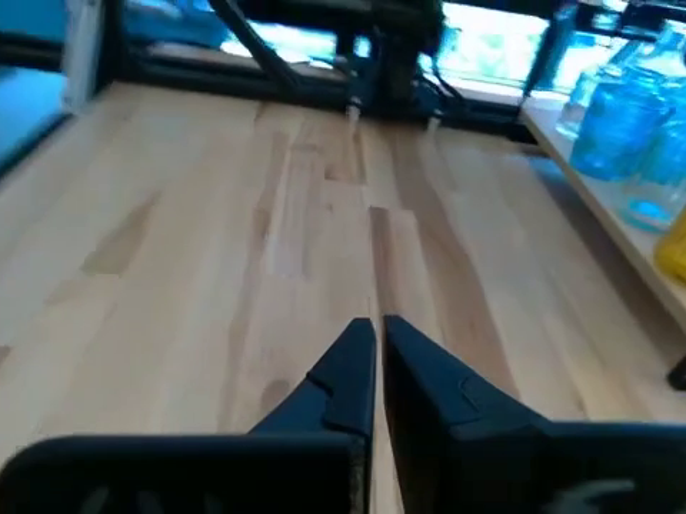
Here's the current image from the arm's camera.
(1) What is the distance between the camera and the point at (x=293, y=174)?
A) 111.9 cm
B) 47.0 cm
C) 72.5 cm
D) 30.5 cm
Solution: B) 47.0 cm
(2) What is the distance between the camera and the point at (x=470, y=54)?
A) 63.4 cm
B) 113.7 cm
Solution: A) 63.4 cm
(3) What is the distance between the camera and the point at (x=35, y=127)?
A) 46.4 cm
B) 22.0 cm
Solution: A) 46.4 cm
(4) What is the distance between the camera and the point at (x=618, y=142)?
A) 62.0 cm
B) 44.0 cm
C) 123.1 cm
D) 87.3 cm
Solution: B) 44.0 cm
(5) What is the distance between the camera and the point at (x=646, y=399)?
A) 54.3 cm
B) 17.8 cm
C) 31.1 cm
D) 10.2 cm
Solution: C) 31.1 cm
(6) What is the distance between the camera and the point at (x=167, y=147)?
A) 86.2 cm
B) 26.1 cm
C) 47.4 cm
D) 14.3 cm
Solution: C) 47.4 cm
